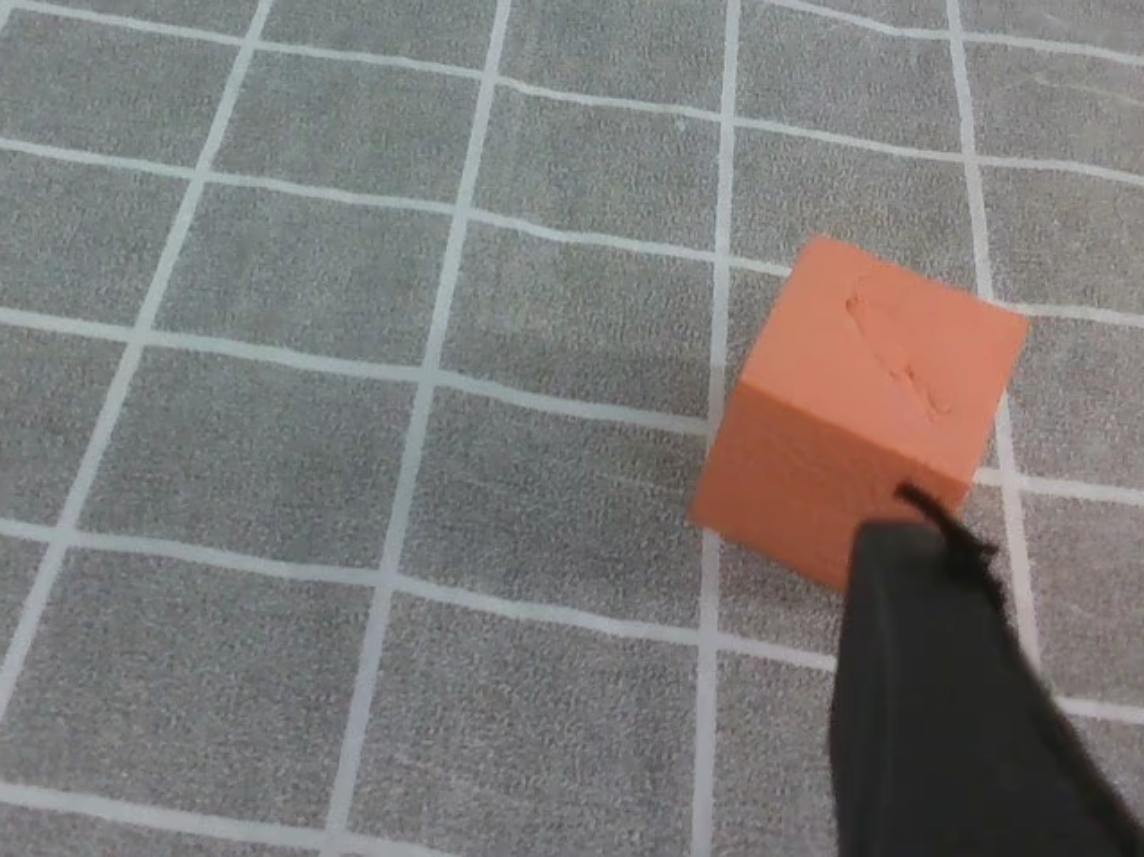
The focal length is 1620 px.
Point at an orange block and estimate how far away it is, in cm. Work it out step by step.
Position in the image: (884, 352)
Edges: (795, 568), (921, 277)
Span in the image = sqrt((921 - 795)^2 + (568 - 277)^2) = 317 px
True span ≈ 4.7 cm
Distance from the camera = focal length * true span / span in the image = 1620 * 4.7 / 317 = 24.0 cm
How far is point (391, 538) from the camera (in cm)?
23.6
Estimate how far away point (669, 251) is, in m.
0.287
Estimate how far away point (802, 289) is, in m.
0.235
